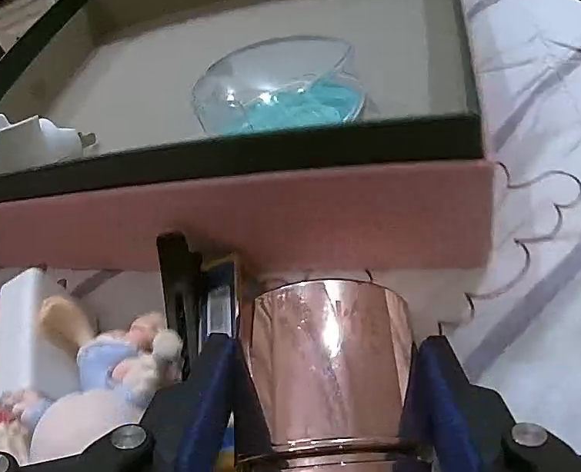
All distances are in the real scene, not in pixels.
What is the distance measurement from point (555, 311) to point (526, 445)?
2.67 inches

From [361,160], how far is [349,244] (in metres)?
0.04

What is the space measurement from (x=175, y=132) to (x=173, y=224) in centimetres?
9.2

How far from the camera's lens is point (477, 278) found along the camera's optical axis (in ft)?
0.45

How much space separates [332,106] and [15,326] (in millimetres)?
149

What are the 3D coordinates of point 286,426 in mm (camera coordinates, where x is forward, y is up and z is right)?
(91, -38, -1)

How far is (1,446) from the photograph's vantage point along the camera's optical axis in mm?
125

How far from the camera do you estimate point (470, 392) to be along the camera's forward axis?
8.6cm

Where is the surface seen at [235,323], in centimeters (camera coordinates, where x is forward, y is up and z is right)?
(13.5, -2.5, -1.6)

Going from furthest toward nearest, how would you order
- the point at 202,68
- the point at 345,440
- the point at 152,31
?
the point at 152,31
the point at 202,68
the point at 345,440

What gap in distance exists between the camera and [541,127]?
0.16m

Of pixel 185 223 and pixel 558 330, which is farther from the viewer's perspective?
pixel 185 223

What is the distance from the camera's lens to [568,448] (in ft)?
0.21

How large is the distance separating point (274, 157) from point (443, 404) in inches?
2.83

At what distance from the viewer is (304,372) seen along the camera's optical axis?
0.315 feet

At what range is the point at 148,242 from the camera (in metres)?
0.16

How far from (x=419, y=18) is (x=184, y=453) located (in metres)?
0.24

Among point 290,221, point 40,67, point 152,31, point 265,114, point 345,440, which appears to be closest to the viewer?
point 345,440

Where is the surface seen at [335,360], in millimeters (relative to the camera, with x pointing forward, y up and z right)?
(96, -26, 9)

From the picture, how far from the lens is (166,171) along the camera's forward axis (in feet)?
0.43

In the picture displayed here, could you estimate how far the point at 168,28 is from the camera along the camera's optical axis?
12.41 inches

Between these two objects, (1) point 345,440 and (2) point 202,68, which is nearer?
(1) point 345,440
